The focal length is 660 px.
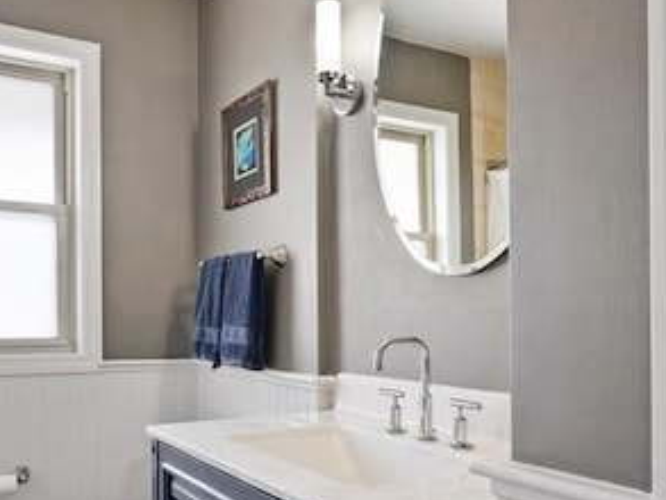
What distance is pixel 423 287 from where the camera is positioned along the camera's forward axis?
1684 millimetres

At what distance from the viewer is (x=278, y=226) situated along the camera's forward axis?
224cm

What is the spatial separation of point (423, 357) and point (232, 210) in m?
1.27

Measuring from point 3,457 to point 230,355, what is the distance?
99 cm

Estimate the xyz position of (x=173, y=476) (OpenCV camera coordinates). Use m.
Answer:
(-0.38, 0.54, 1.51)

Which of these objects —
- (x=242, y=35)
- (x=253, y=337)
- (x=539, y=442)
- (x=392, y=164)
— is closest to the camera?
(x=539, y=442)

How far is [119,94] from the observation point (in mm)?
2751

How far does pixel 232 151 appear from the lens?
253 centimetres

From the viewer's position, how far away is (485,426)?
1444 mm

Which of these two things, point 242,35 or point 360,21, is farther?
point 242,35

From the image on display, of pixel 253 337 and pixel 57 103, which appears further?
pixel 57 103

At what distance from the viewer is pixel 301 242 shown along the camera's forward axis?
2108mm

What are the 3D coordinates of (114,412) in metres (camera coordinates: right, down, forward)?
(-0.89, 0.67, 2.60)

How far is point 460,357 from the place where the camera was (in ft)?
5.11

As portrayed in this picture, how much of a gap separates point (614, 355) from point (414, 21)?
1.24 m

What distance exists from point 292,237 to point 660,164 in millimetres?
1510

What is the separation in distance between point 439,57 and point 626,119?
981 mm

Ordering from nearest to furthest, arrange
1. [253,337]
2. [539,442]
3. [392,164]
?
[539,442]
[392,164]
[253,337]

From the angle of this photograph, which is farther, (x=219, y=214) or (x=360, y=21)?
(x=219, y=214)

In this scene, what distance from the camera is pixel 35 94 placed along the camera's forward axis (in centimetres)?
268

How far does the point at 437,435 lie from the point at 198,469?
55 cm

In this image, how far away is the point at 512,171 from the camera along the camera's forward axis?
0.91 metres

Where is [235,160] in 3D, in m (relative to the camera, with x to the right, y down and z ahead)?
(-0.37, -0.32, 2.52)
